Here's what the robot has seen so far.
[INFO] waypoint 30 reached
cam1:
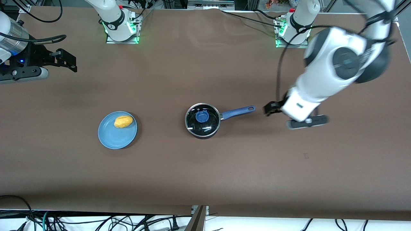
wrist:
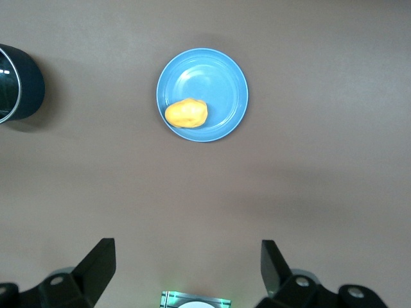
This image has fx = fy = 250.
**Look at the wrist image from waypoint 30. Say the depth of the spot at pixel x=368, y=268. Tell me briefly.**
Around 66.2 centimetres.

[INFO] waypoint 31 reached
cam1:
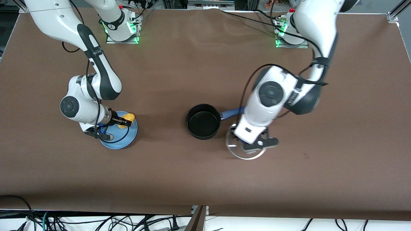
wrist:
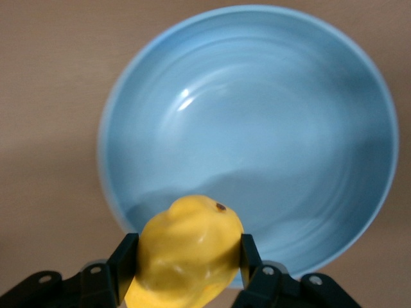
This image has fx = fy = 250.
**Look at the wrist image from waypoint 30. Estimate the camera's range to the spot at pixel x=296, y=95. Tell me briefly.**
Approximately 56.1 centimetres.

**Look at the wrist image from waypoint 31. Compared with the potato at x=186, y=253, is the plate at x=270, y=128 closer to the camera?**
no

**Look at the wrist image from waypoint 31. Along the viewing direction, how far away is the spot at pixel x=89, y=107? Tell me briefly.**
Approximately 19.2 centimetres.

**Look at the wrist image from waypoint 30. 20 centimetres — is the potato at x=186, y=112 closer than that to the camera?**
no

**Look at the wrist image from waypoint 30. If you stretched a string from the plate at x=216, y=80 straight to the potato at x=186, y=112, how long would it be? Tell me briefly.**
About 10.4 centimetres apart.

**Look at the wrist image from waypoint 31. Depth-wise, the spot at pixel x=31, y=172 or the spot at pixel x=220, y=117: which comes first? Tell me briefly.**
Closer: the spot at pixel x=220, y=117

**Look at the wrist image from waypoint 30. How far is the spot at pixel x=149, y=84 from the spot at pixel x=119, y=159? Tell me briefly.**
roughly 19.2 centimetres

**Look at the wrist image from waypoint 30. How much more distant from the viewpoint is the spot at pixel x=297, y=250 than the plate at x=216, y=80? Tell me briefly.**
Just about 10.2 centimetres.

